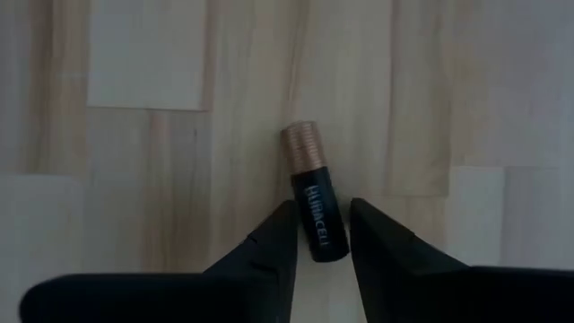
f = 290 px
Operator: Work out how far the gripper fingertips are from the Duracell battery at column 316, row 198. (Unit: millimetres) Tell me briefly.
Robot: The distance separating the Duracell battery at column 316, row 198 from the fingertips is 12 mm.
